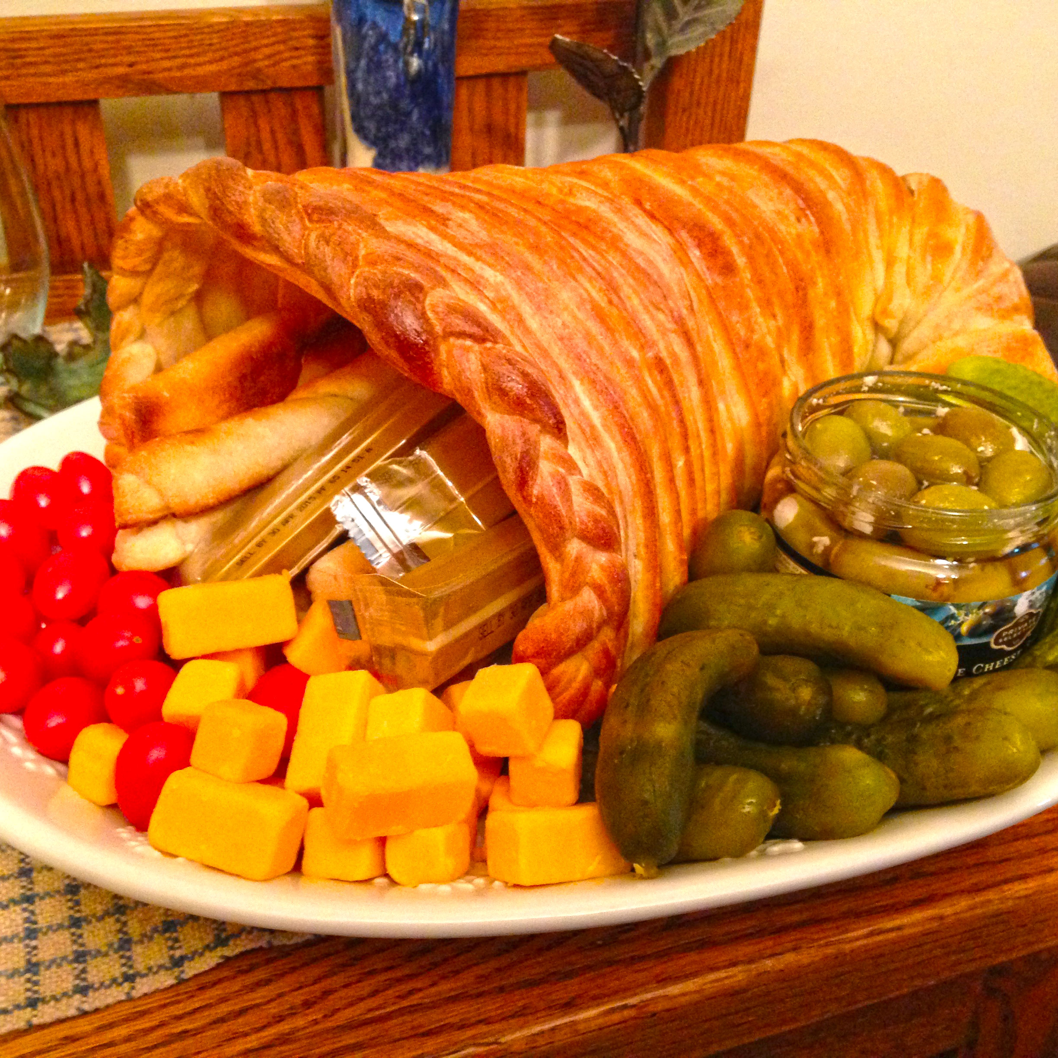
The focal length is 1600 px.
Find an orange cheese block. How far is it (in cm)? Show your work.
Location: (230, 823)
Opposite edges: (156, 808), (300, 838)
Size in the image = √((300 − 156)² + (838 − 808)²) = 147 px
Real size ≈ 4.0 cm
Distance from the camera = focal length × real size ÷ size in the image = 1600 × 4.0 ÷ 147 = 43.5 cm
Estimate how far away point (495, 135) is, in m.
0.94
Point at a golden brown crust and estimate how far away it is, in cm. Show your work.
Location: (624, 332)
Opposite edges: (129, 307), (1043, 351)
Size in the image = √((1043 − 129)² + (351 − 307)²) = 915 px
Real size ≈ 29.8 cm
Distance from the camera = focal length × real size ÷ size in the image = 1600 × 29.8 ÷ 915 = 52.1 cm
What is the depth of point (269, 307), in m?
0.58
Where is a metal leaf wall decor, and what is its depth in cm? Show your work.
Location: (605, 83)
Opposite edges: (556, 35), (638, 138)
Size in the image = √((638 − 556)² + (138 − 35)²) = 132 px
Real size ≈ 6.8 cm
Distance from the camera = focal length × real size ÷ size in the image = 1600 × 6.8 ÷ 132 = 82.4 cm
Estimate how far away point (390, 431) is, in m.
0.53
